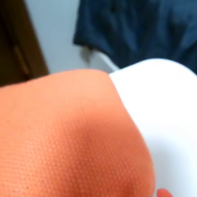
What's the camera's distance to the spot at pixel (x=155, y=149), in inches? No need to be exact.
5
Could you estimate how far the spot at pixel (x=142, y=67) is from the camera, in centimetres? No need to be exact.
17
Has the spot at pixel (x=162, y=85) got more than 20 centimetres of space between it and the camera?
no
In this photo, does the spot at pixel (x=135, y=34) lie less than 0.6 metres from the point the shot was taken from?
yes
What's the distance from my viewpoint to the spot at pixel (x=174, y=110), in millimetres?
150
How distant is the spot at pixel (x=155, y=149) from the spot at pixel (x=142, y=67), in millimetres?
70
